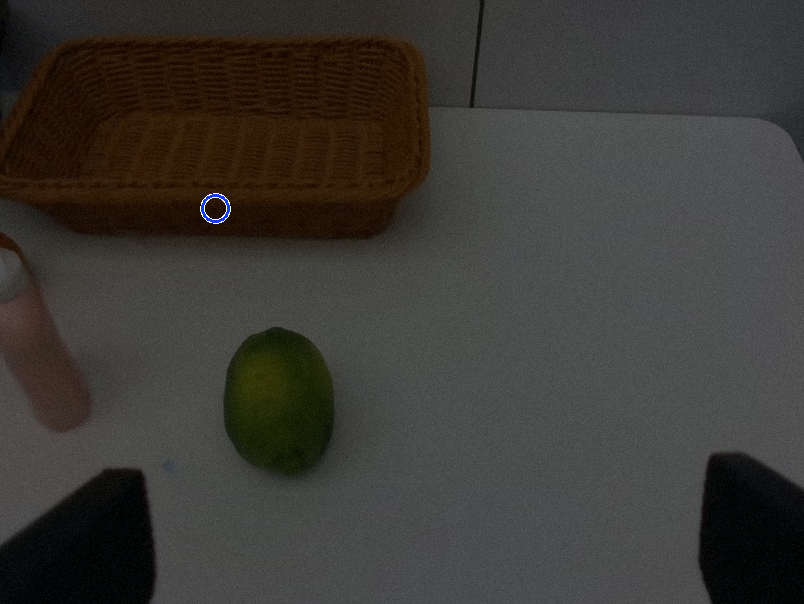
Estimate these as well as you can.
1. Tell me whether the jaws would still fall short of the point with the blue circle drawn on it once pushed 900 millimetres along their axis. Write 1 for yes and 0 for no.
0
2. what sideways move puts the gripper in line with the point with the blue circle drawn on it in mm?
117 millimetres left
